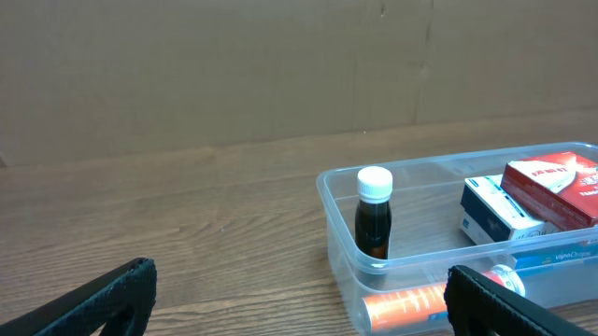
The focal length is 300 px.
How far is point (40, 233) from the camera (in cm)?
38.5
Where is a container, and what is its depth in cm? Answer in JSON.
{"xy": [338, 224], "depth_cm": 23.6}
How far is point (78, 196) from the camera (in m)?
0.460
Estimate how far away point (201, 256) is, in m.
0.342
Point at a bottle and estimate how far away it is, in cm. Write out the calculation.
Position in the image: (374, 224)
Edges: (356, 211), (389, 213)
Size in pixels = √((389 - 356)² + (213 - 211)²) = 33 px
Actual size ≈ 2.9 cm
Depth = focal length · actual size / size in pixels = 300 · 2.9 / 33 = 26.4 cm
